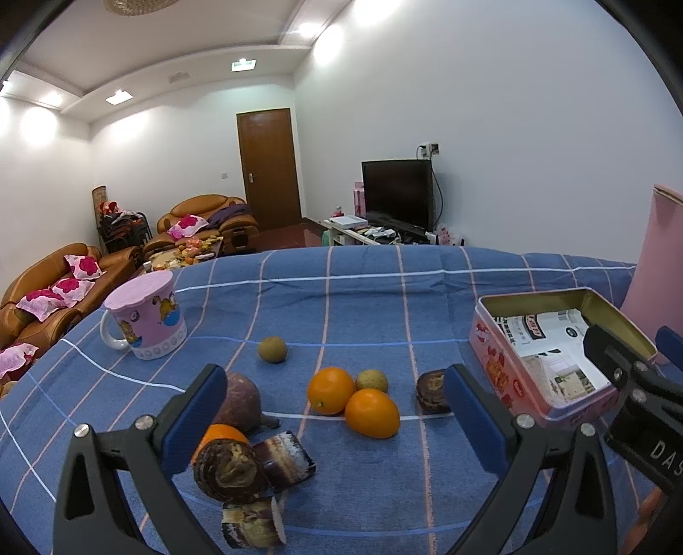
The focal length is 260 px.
Could you estimate the x, y, z coordinates of the pink cartoon mug relative to the camera? I'd like them in cm, and the axes are x right, y down, z forward.
Answer:
-21.1, 1.7, 23.4
